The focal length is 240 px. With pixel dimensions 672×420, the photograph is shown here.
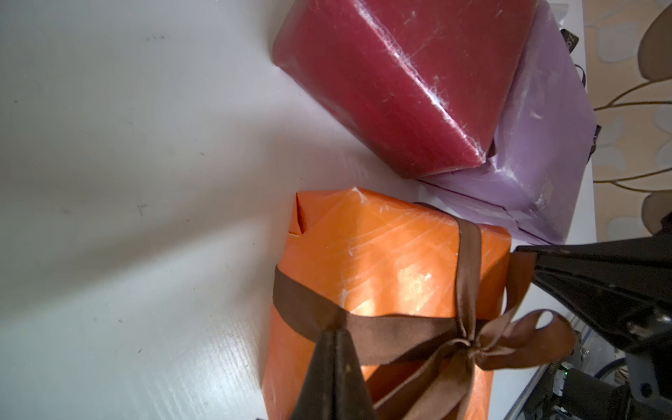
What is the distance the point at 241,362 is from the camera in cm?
15.3

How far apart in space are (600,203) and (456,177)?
586mm

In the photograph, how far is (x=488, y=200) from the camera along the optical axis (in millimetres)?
190

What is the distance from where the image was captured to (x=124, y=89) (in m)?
0.12

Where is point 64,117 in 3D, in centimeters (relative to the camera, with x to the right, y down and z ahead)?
(-12.8, -4.1, 11.1)

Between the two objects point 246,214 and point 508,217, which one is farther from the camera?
point 508,217

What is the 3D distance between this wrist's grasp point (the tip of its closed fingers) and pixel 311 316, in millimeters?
21

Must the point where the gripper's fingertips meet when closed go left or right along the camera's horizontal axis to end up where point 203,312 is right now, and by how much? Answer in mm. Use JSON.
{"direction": "left", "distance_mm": 80}

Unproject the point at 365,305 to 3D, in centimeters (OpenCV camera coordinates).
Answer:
(1.4, 4.1, 10.7)

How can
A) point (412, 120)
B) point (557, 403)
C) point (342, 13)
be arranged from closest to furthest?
point (342, 13), point (412, 120), point (557, 403)

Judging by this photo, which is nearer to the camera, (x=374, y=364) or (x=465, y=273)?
(x=374, y=364)

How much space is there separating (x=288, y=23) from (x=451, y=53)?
0.09 m

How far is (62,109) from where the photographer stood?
11.0cm

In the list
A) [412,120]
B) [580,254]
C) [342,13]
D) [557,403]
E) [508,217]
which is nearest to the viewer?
[342,13]

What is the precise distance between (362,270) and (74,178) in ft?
0.47

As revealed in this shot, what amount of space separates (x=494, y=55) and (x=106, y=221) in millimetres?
237

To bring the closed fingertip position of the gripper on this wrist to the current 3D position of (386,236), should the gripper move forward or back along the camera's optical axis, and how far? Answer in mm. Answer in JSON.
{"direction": "forward", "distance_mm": 19}

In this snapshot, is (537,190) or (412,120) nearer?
(412,120)

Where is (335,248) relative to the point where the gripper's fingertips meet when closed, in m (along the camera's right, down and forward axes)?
(0.000, -0.033, 0.016)

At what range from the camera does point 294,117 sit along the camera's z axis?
16.3 centimetres

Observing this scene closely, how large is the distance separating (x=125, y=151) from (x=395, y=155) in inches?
6.50

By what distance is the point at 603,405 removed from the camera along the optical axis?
33.8 cm

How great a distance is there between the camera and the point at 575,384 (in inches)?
14.46

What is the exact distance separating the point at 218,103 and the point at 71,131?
0.07 m

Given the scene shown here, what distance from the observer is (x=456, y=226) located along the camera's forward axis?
0.452 feet

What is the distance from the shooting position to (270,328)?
6.20 inches

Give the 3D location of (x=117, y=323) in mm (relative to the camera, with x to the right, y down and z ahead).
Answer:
(-115, 56, 123)
